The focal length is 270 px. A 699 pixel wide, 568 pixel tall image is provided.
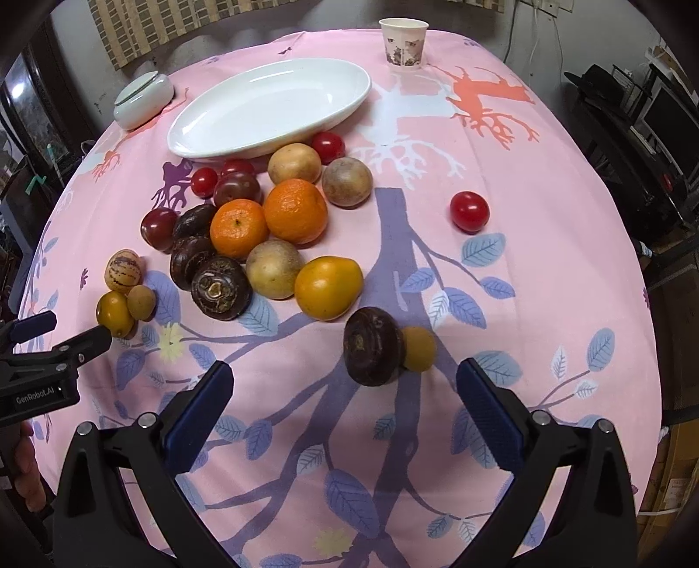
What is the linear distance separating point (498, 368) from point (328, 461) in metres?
0.12

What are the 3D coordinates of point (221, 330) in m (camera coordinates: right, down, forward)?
(-0.090, 0.032, 0.176)

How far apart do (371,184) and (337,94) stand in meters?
0.18

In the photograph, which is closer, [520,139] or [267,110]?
[520,139]

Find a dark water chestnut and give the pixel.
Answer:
(371, 351)

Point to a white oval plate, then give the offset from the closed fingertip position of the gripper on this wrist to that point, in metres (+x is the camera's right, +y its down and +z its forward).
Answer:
[271,107], offset (-0.098, -0.266, 0.151)

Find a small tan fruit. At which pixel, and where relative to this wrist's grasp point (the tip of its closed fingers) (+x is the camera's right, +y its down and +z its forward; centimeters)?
[418, 348], offset (3.9, -0.2, 1.4)

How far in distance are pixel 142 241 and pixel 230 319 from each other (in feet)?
0.50

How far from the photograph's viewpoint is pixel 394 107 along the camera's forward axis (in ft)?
0.86

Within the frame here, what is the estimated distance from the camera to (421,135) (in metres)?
0.24

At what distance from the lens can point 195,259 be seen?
16.6cm

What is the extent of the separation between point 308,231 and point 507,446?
163 millimetres

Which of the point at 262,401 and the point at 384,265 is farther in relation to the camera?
the point at 384,265

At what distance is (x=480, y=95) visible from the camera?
10.19 inches

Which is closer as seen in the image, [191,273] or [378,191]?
[191,273]

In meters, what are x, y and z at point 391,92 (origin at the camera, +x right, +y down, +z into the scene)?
(0.058, -0.248, 0.277)

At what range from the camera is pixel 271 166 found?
0.677ft

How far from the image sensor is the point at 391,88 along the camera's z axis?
282 mm

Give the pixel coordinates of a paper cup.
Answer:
(402,43)

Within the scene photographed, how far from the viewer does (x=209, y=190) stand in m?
0.22

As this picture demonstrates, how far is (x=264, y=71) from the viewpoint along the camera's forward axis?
30.3 centimetres
